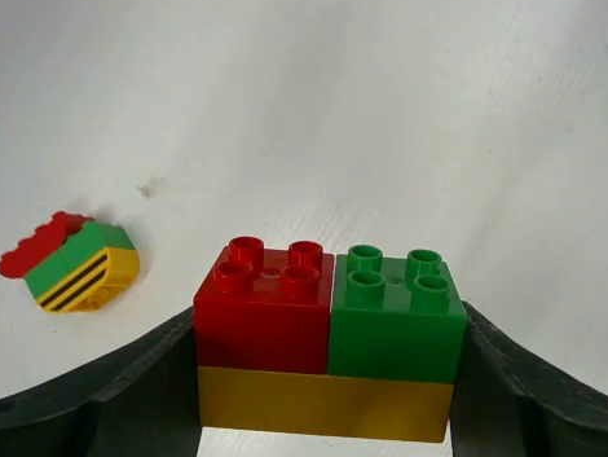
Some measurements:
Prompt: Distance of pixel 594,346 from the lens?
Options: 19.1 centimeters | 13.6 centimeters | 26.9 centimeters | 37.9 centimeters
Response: 26.9 centimeters

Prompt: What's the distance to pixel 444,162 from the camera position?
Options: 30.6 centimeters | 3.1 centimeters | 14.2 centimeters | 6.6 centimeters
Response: 30.6 centimeters

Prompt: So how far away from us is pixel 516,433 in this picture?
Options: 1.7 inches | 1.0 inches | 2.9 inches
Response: 2.9 inches

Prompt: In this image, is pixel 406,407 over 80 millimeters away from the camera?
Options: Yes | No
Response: Yes

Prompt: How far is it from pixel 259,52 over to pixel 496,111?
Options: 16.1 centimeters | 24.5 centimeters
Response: 16.1 centimeters

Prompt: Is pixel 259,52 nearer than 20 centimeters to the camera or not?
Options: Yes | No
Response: No

